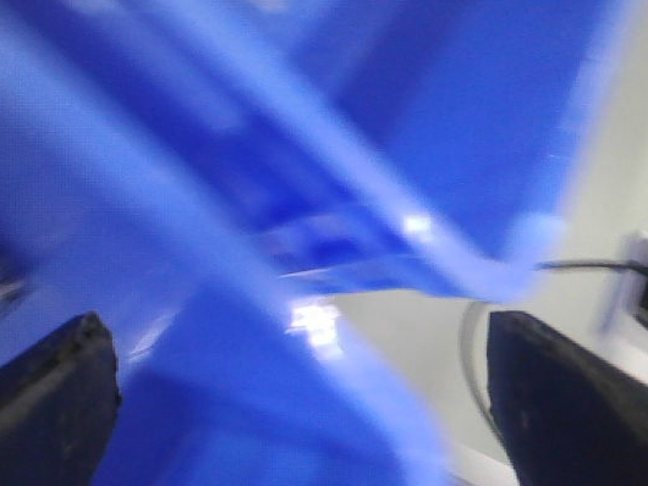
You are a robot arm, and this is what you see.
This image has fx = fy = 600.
> how far away is the spot at pixel [215, 436] from the camera in this shot
A. 17.3 inches
B. 10.9 inches
B. 10.9 inches
> Which one is deeper in the image, the spot at pixel [199, 421] or the spot at pixel [377, 114]?
A. the spot at pixel [377, 114]
B. the spot at pixel [199, 421]
A. the spot at pixel [377, 114]
> Identify whichever of the spot at pixel [527, 270] and the spot at pixel [456, 165] lies farther from the camera.
A. the spot at pixel [527, 270]
B. the spot at pixel [456, 165]
B. the spot at pixel [456, 165]
> I want to know how far the spot at pixel [289, 165] is from the camera.
A. 3.4 inches
B. 5.2 inches
C. 8.1 inches
D. 12.6 inches
C. 8.1 inches
